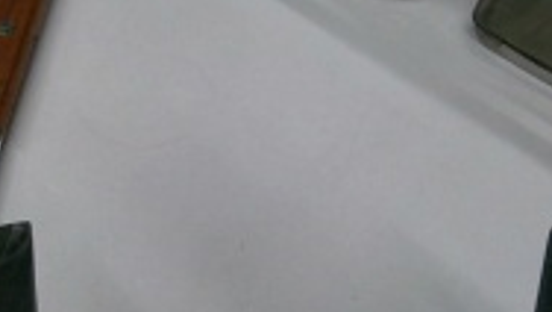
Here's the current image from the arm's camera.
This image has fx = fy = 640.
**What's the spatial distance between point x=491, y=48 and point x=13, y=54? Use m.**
0.145 metres

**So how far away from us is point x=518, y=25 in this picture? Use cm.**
20.1 centimetres

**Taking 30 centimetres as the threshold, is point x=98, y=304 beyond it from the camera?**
Nope

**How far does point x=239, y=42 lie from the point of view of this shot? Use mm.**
202 millimetres

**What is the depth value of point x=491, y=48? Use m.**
0.210 metres

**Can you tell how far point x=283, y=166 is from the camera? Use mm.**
170 millimetres

